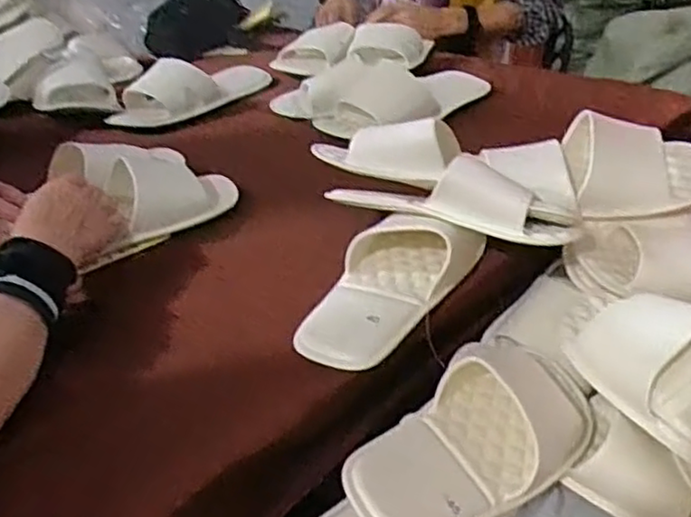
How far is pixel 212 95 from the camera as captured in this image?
100.7cm

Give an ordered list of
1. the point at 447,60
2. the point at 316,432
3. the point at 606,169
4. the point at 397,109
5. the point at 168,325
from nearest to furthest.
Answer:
the point at 316,432, the point at 168,325, the point at 606,169, the point at 397,109, the point at 447,60

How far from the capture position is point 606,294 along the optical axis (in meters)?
0.605

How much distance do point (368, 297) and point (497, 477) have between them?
0.172 meters

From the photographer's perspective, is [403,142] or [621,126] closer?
[403,142]

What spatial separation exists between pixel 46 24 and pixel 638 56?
1.469 meters

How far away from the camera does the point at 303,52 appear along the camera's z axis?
3.692 ft

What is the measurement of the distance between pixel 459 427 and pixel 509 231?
0.547 feet

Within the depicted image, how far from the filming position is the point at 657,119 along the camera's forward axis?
2.951 feet

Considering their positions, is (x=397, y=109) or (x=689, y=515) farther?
(x=397, y=109)

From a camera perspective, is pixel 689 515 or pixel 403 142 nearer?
pixel 689 515

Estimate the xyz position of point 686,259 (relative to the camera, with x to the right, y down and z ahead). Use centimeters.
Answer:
(28.6, 0.1, 59.0)

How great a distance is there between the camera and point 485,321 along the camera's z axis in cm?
64.5

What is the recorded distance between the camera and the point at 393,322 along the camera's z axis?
1.796 ft

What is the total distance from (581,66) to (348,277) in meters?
1.924

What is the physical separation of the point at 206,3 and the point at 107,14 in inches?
7.19

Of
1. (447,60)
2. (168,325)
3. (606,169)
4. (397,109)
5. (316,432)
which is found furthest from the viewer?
(447,60)

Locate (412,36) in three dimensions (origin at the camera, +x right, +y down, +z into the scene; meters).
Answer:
(0.105, -0.348, 1.101)

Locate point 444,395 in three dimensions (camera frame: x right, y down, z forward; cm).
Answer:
(7.3, 10.0, 51.5)

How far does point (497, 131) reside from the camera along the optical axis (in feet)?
3.067

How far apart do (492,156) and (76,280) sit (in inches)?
16.14

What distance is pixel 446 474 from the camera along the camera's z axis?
1.546 ft

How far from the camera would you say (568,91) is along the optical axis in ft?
3.300
